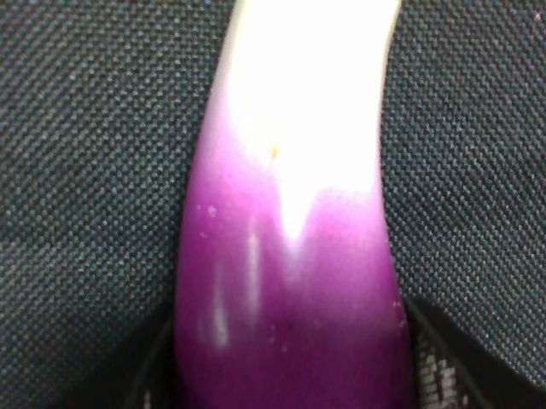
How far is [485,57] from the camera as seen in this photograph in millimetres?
123

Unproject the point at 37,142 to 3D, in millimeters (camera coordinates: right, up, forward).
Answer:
(-52, 14, 114)

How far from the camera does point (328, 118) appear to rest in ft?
0.295

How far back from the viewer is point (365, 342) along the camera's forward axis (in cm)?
8.9

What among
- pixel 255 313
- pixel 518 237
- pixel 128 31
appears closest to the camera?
pixel 255 313

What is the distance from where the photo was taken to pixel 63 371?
0.128m

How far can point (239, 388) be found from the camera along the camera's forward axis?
0.282 ft

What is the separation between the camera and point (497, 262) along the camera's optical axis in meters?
0.136

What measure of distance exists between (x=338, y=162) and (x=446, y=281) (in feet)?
0.206

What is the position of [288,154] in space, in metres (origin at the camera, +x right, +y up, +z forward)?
(0.002, 0.009, 0.088)

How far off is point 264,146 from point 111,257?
5.6 cm

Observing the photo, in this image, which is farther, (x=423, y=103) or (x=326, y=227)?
(x=423, y=103)

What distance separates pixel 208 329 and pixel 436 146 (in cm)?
7.2

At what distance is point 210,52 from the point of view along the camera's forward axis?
0.115 meters

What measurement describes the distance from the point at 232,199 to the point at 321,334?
0.027 meters

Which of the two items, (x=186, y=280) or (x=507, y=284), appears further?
(x=507, y=284)

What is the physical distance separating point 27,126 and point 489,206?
110 millimetres

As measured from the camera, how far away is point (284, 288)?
86 millimetres

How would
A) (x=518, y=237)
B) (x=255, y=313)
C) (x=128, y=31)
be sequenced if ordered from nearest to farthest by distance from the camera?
(x=255, y=313)
(x=128, y=31)
(x=518, y=237)

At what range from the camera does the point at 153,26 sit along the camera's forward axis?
0.367ft

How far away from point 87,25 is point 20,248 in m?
0.052

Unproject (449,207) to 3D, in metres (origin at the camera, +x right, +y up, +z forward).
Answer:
(0.044, -0.001, 0.131)

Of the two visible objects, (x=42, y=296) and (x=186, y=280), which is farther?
(x=42, y=296)
